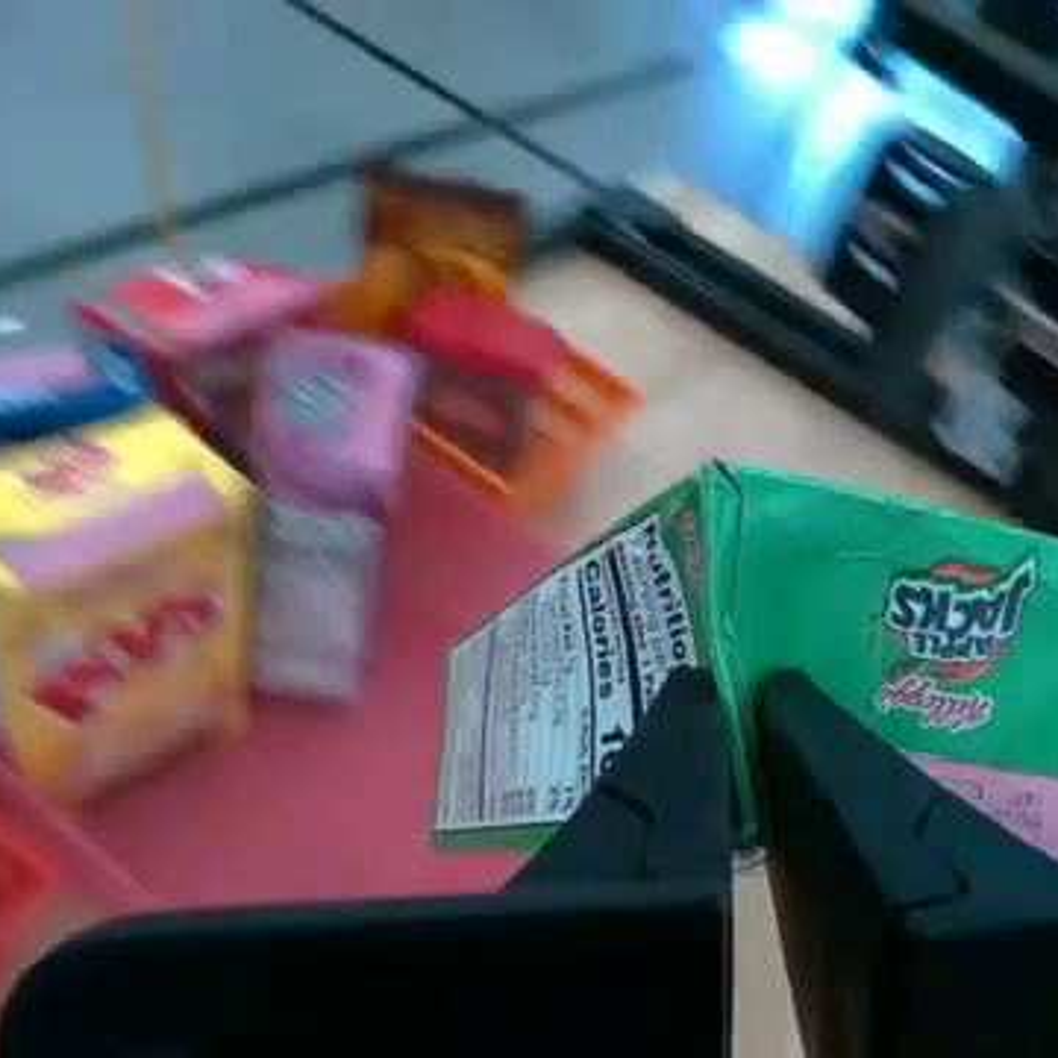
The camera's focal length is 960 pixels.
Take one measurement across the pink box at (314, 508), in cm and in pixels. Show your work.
True size ≈ 13.5 cm
Edge pixels: (281, 694), (346, 336)
Size in pixels = √((346 - 281)² + (694 - 336)²) = 364 px
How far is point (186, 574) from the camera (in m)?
0.27
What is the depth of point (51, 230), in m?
1.75
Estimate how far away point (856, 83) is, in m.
1.09
